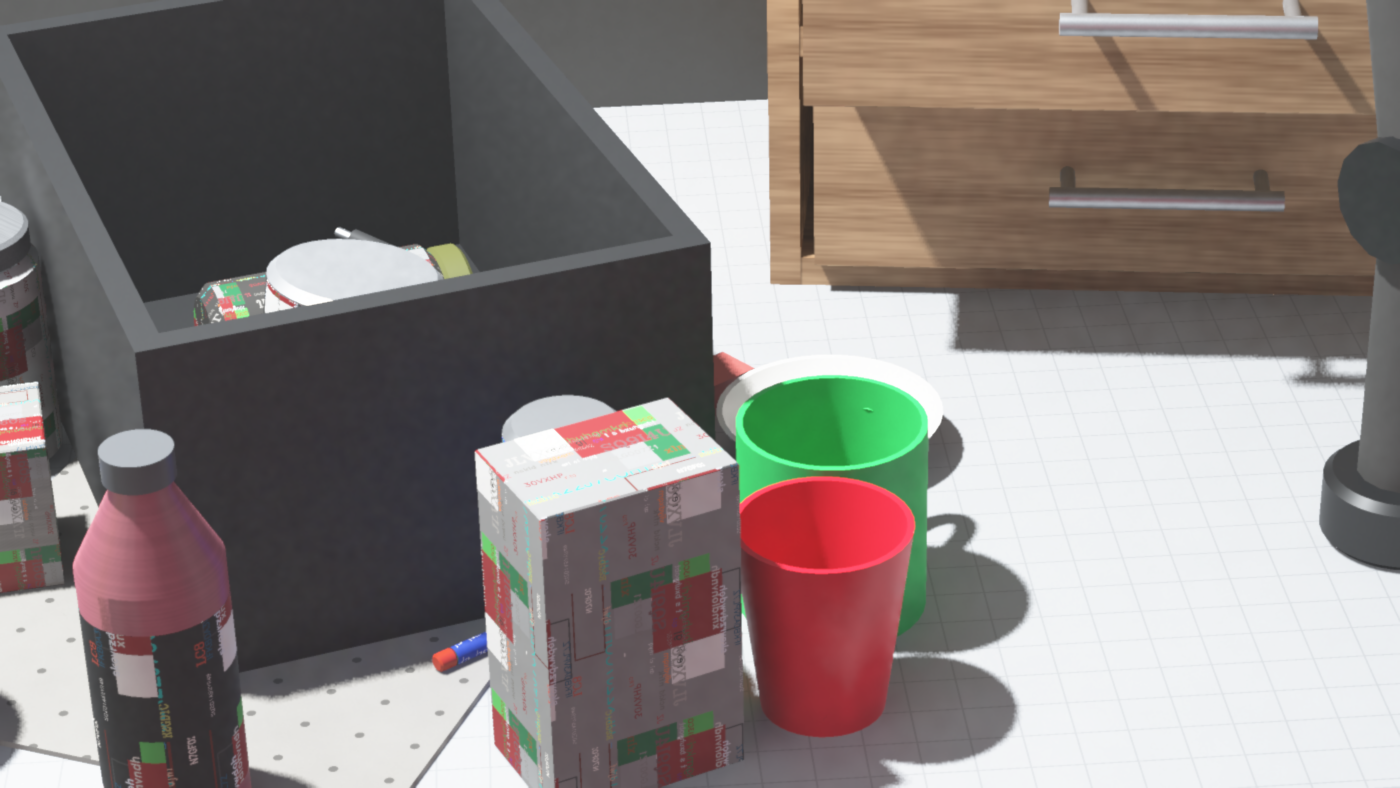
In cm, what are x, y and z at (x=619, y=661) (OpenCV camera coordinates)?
(-3.3, 11.0, 133.4)

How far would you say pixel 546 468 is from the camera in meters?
1.32

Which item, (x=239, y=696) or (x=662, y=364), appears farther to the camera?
(x=662, y=364)

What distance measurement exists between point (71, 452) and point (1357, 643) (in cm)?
64.4

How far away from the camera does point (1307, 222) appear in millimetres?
1721

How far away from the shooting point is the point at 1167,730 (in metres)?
1.40

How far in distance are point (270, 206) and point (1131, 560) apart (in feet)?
1.74

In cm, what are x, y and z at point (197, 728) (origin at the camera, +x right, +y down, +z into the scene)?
(-20.5, 13.7, 132.2)

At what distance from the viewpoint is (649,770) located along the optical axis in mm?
1368

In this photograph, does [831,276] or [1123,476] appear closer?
[1123,476]

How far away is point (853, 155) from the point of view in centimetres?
172.4

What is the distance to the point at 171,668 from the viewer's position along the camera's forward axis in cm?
130.4

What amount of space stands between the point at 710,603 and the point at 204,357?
0.787 feet

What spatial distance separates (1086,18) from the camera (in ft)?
5.06

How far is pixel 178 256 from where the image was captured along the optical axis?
175.8 cm

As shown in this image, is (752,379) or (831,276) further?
(831,276)

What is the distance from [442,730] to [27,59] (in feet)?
1.57
